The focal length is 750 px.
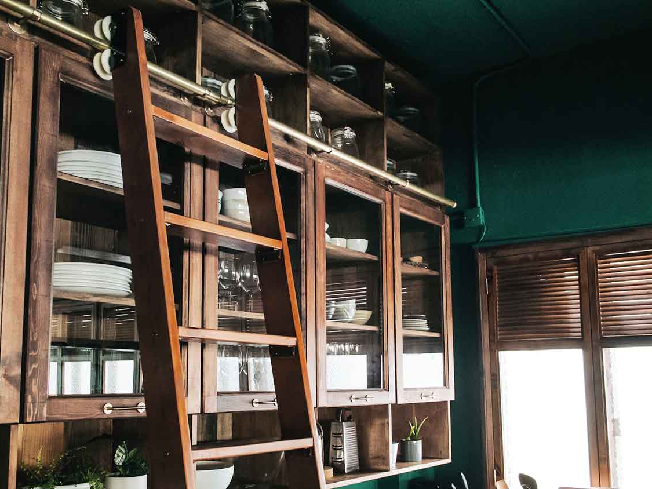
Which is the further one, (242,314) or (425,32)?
(425,32)

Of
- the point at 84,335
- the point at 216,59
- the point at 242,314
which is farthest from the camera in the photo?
the point at 216,59

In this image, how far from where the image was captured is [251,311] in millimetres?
2153

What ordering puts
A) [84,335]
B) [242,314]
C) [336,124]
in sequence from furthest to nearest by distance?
[336,124]
[242,314]
[84,335]

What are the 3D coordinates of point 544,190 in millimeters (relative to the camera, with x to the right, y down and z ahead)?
(984, -244, 3434)

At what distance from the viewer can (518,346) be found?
345cm

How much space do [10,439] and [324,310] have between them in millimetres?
1214

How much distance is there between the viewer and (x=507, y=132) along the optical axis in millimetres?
3581

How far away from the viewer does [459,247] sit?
145 inches

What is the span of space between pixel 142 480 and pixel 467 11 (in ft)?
7.18

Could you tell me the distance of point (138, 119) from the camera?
163cm

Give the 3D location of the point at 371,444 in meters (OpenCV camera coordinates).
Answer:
(0.18, 0.80, 3.02)

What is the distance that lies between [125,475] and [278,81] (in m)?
1.49

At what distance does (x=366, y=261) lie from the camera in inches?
113

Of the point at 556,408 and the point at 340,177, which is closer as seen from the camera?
the point at 340,177

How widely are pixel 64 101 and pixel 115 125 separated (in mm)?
142

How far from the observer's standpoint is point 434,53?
3.46 m

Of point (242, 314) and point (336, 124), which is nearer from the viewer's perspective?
point (242, 314)

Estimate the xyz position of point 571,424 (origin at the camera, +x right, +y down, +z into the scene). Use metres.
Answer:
(1.06, 0.78, 3.31)

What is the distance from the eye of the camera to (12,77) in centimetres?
163

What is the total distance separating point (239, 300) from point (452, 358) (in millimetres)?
1517

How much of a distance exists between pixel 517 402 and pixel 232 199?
6.38 feet

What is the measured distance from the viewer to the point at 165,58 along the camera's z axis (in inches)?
88.9
